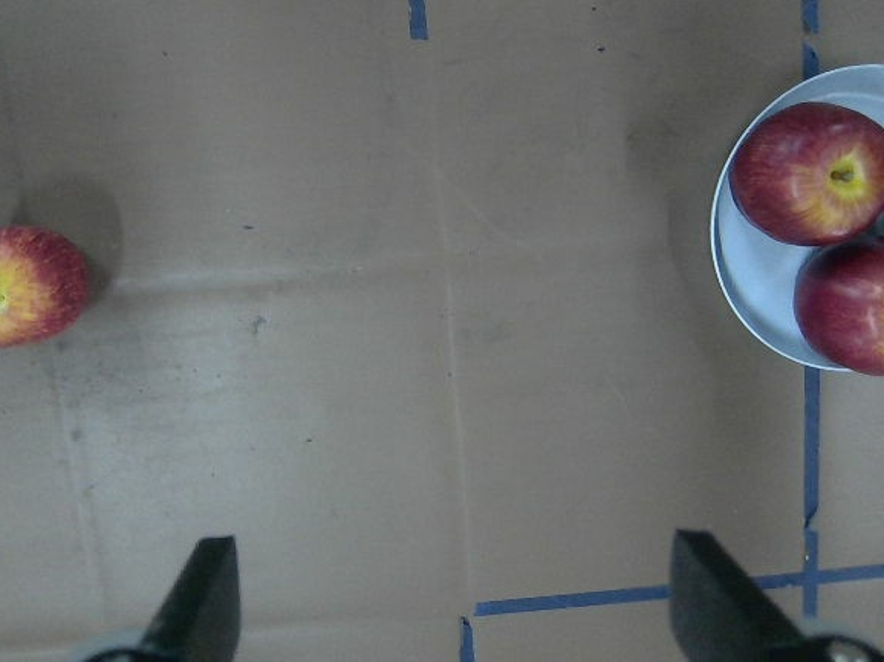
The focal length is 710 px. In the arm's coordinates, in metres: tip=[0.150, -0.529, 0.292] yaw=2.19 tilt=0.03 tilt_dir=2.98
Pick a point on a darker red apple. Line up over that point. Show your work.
Darker red apple: pixel (838, 303)
Spot straight below the gripper: (411, 350)
Gap right in the picture: about 0.240 m
Gap up in the picture: about 0.029 m
Picture right, in the arm's axes = (cos(yaw), sin(yaw)) = (cos(2.19), sin(2.19)) = (-0.580, 0.814)
Picture up, in the arm's axes = (-sin(yaw), cos(yaw)) = (-0.814, -0.580)
Move = gap right * picture right + gap up * picture up = 0.240 * (-0.580, 0.814) + 0.029 * (-0.814, -0.580) = (-0.163, 0.179) m
Target = tip + move = (0.150, -0.529) + (-0.163, 0.179) = (-0.013, -0.350) m
Length of the move = sqrt((-0.163)^2 + 0.179^2) = 0.242 m
Lined up before the move (within 0.02 m)? 0.242 >= 0.02, so no
